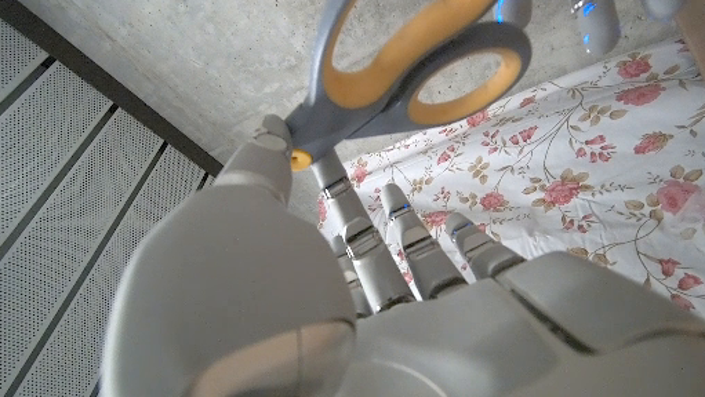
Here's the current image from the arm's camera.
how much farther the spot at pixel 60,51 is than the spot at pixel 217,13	7.3 inches
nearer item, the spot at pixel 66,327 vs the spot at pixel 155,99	the spot at pixel 66,327
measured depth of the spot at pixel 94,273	40.6 inches
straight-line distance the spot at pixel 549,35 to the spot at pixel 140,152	56.6 inches
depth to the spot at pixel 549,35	30.3 inches
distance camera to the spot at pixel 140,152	49.8 inches
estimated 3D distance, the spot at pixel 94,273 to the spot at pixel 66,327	6.6 inches
